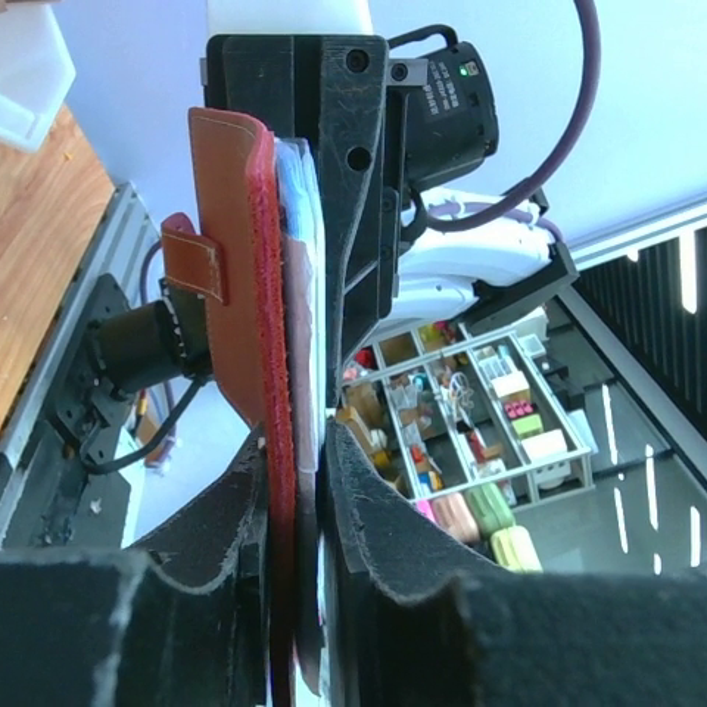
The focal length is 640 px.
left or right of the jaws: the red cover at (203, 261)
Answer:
It's left for the red cover at (203, 261).
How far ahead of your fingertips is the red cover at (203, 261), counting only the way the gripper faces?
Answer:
Close to 0.010 meters.
